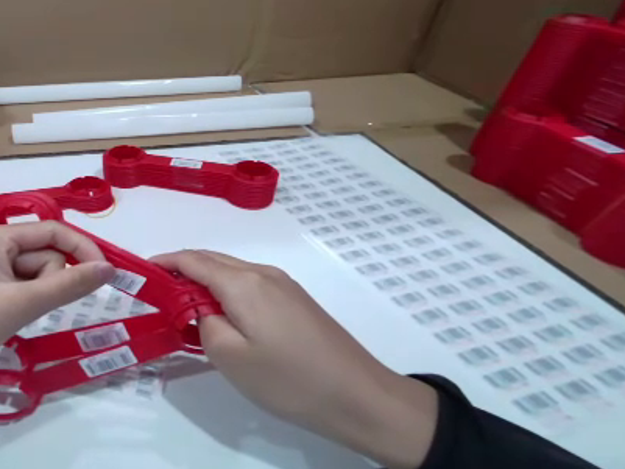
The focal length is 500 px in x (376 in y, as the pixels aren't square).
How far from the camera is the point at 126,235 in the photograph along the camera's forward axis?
386 millimetres

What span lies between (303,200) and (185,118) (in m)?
0.170

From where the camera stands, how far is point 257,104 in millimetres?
568

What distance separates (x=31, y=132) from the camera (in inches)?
17.47

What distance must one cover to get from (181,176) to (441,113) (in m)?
0.362

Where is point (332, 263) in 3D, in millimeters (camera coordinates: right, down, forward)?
(12, 26, 415)

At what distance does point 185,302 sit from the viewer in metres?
0.265

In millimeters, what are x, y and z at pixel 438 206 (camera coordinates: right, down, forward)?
(97, -35, 503)

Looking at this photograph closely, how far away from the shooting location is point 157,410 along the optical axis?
11.48 inches

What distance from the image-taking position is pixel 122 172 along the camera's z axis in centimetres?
42.2

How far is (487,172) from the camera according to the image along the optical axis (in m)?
0.542

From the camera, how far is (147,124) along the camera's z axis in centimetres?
50.1

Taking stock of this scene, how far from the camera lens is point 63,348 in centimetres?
26.1

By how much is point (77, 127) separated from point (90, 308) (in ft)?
0.856

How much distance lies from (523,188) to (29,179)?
0.416m

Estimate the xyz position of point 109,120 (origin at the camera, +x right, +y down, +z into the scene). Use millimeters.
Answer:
(-193, -147, 486)
